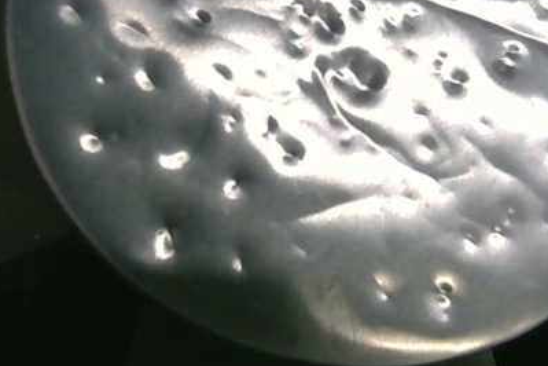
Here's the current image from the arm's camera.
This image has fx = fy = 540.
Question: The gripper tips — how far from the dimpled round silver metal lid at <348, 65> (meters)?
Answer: 0.093 m

